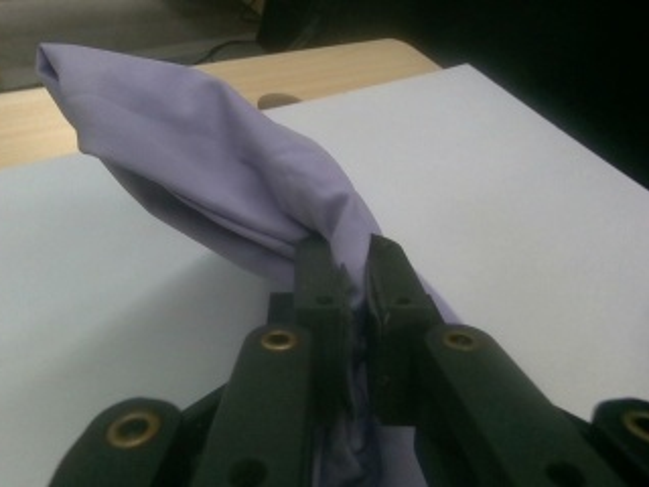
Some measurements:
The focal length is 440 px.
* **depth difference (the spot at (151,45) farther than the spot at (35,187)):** 1310 mm
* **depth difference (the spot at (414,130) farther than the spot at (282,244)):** 277 mm
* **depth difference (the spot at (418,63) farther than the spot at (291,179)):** 424 mm
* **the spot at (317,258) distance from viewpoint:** 96 mm
